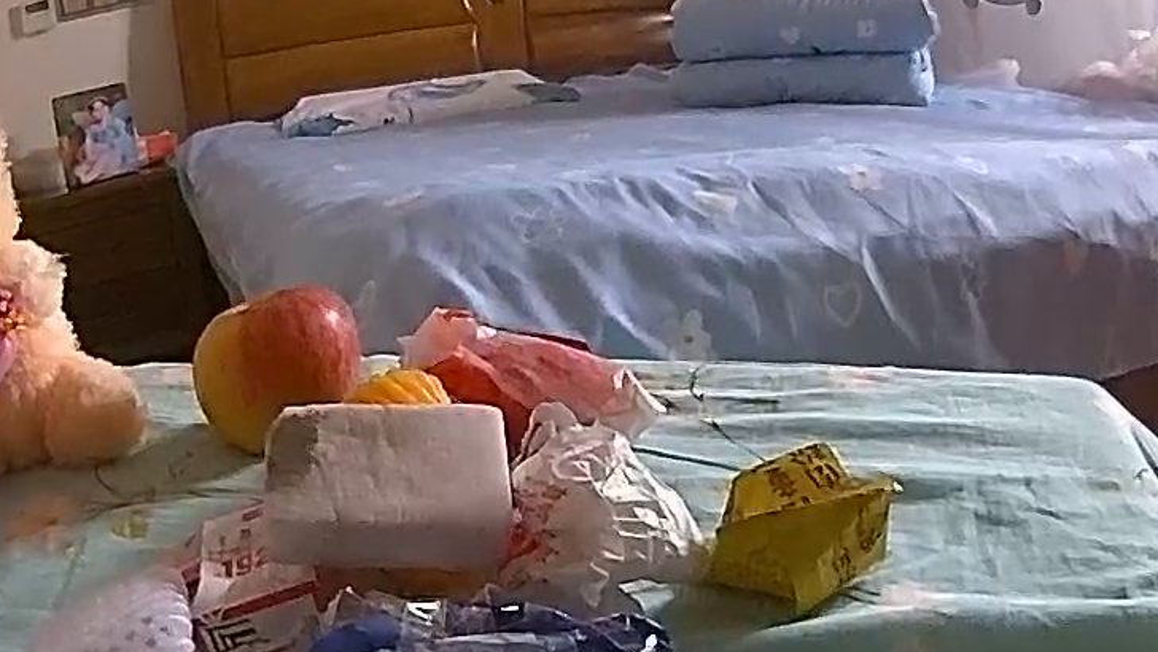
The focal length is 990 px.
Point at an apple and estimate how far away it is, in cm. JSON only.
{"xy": [277, 364], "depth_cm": 46.5}
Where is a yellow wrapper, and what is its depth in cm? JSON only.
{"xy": [799, 528], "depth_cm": 31.8}
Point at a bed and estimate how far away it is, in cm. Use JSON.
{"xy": [791, 202], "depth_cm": 78.0}
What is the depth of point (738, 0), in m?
1.75
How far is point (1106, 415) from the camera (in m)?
0.45
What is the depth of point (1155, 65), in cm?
172.7
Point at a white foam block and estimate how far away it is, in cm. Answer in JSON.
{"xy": [388, 484], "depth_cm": 30.2}
